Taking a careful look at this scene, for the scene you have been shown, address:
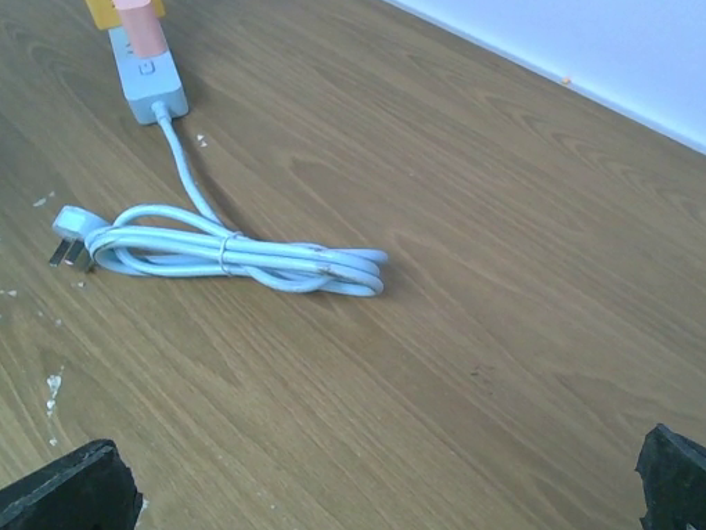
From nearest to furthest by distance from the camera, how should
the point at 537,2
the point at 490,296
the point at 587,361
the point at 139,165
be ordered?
1. the point at 587,361
2. the point at 490,296
3. the point at 139,165
4. the point at 537,2

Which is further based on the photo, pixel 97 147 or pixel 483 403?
pixel 97 147

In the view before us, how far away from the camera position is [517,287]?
337mm

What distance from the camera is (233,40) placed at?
0.527 m

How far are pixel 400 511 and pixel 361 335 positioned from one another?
10.1cm

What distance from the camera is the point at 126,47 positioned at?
47.4 cm

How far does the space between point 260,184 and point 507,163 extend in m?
0.185

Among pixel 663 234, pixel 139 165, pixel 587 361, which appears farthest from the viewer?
pixel 139 165

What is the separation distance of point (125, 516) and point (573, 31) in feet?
1.603

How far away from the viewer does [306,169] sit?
0.411 metres

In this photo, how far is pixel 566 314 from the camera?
1.058 feet

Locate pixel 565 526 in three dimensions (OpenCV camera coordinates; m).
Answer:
(0.102, 0.126, 0.249)

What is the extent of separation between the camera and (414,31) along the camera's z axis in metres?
0.526

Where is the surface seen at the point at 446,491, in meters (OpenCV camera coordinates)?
(0.046, 0.113, 0.263)

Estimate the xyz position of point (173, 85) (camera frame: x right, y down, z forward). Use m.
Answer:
(-0.141, -0.142, 0.440)

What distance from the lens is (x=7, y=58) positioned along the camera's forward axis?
52.2cm

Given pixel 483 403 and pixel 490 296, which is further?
pixel 490 296

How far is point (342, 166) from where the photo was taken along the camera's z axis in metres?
0.412

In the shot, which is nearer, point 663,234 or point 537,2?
point 663,234

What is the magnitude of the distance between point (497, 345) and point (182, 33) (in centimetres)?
43.2

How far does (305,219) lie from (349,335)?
3.91 inches

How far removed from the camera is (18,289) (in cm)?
35.4

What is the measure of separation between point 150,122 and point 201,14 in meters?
0.176
